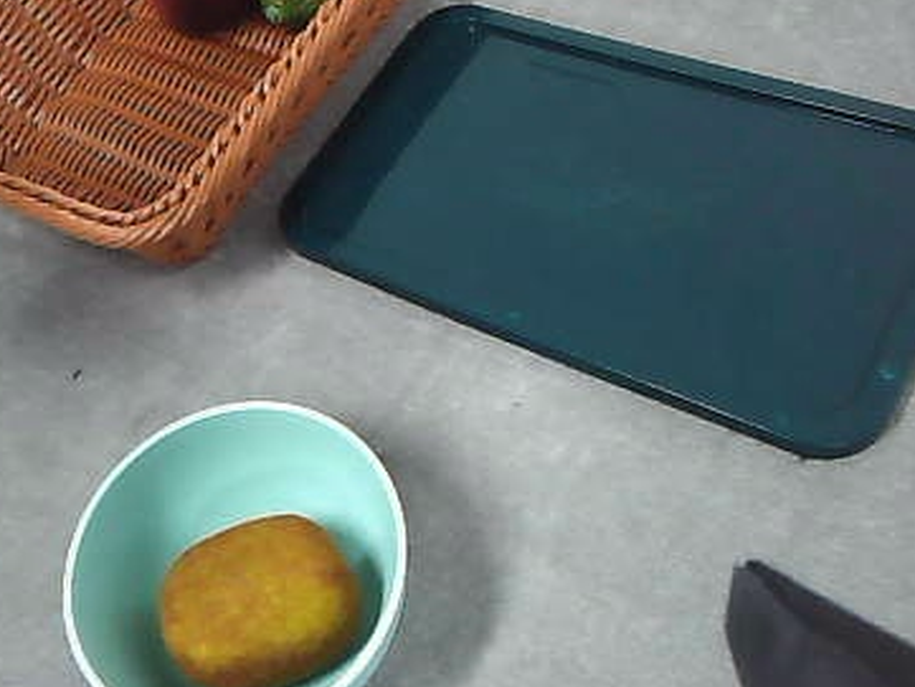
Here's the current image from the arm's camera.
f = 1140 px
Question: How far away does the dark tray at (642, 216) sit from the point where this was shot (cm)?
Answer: 47.8

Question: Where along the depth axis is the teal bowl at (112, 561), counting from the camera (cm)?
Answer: 41.3

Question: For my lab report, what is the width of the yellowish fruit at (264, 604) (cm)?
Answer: 6.9

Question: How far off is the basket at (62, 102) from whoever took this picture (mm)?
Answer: 600

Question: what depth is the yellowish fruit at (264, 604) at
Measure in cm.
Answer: 38.3

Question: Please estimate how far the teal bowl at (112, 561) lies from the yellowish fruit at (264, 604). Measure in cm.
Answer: 6.4

